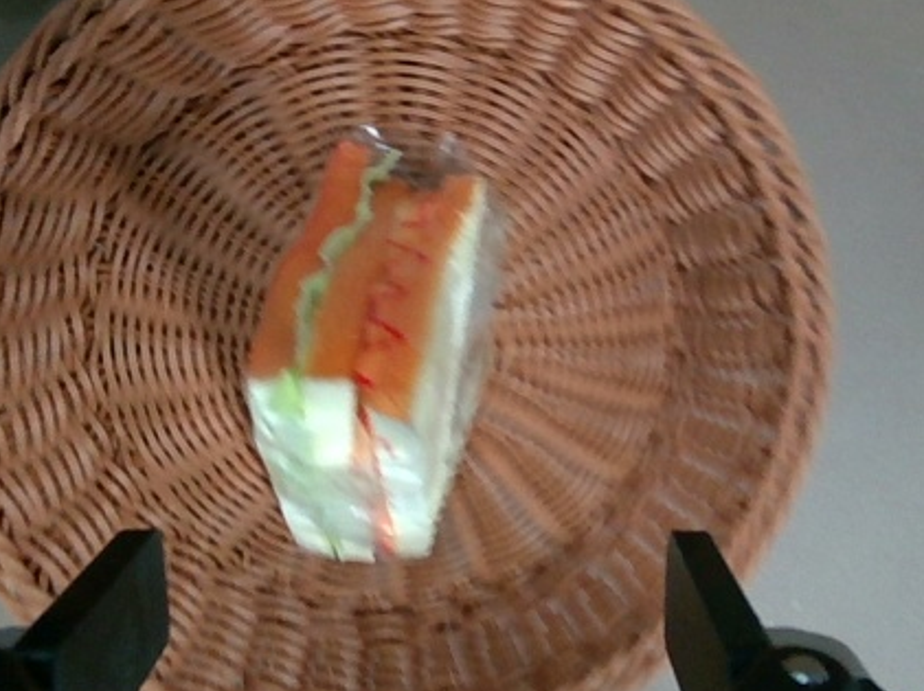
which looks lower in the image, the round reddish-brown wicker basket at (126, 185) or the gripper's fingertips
The gripper's fingertips

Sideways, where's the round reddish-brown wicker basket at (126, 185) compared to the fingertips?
Left 11.1 centimeters

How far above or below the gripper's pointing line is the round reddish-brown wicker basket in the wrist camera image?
Up 6.1 centimeters

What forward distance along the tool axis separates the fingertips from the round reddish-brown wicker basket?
14.1 centimeters

